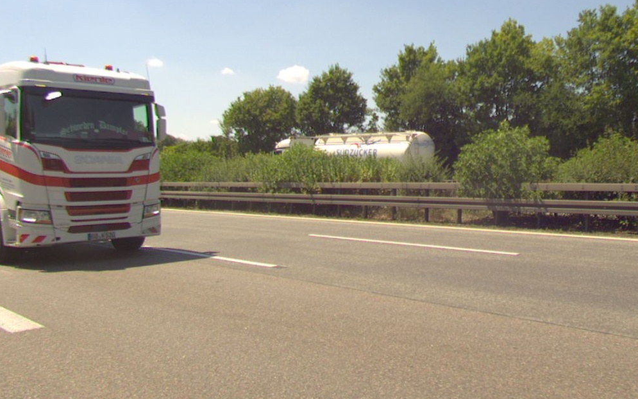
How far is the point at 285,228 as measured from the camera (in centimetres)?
1903

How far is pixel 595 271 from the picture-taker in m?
8.86

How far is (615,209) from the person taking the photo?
13794 millimetres

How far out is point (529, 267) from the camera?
31.5 ft

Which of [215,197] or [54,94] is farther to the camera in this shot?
[215,197]

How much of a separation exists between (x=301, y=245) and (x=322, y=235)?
2.03 metres

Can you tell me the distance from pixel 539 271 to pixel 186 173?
82.2 ft

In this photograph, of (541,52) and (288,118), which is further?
(288,118)

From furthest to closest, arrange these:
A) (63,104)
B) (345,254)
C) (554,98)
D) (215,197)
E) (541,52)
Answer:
(541,52)
(554,98)
(215,197)
(63,104)
(345,254)

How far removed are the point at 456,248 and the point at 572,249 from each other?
2.22 meters

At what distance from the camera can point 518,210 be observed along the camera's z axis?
51.8 ft

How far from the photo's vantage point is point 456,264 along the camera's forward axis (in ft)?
33.2

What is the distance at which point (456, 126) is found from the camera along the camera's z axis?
156 feet

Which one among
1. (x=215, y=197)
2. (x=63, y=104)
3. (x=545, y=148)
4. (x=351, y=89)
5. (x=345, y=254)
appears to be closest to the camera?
(x=345, y=254)

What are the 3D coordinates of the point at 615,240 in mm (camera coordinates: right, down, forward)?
(6365, 881, 12999)

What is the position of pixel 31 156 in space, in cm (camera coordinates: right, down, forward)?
(-546, -83, 1337)

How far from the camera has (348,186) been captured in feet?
69.9

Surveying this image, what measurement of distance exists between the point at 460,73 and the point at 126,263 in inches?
1554

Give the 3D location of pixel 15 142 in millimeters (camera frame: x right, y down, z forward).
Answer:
(-5790, -1088, 13436)

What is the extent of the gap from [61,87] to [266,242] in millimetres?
5269

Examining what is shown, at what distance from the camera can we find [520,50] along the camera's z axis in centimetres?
4364

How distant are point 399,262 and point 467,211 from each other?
23.0 feet

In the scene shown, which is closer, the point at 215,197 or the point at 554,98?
the point at 215,197
